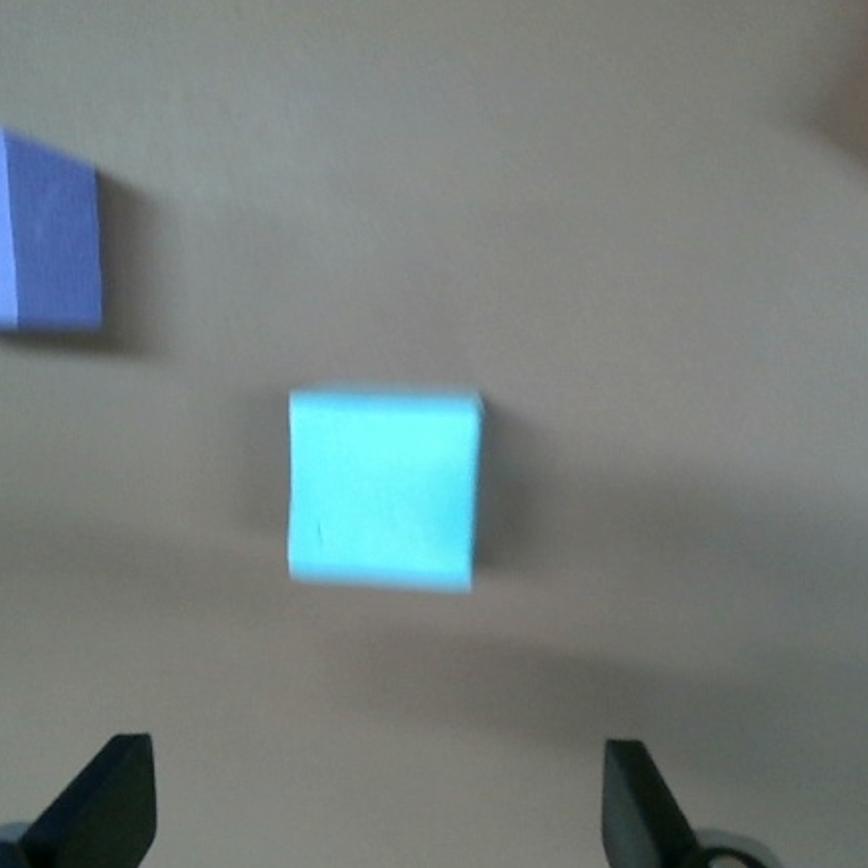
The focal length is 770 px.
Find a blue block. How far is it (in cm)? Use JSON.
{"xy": [384, 463], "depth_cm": 25.1}
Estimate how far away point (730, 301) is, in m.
0.29
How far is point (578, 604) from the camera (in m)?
0.32
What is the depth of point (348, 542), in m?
0.26
